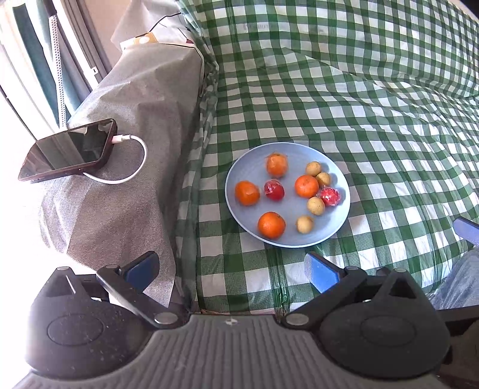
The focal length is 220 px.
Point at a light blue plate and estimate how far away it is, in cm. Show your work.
Pixel: (239, 176)
Edge pixels: (226, 177), (348, 212)
Size in pixels = sqrt((348 - 226)^2 + (212 - 177)^2) = 127 px
Physical size ≈ 19.6 cm
Distance = focal length * physical size / size in pixels = 220 * 19.6 / 127 = 34.0 cm
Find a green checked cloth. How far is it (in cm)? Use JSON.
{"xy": [359, 120], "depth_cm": 44.3}
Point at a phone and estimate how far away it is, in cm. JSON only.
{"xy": [67, 150], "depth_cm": 21.6}
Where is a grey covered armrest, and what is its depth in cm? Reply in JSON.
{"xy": [129, 156], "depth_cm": 23.2}
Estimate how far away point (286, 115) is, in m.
0.468
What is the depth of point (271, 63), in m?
0.545
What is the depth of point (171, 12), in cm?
45.6
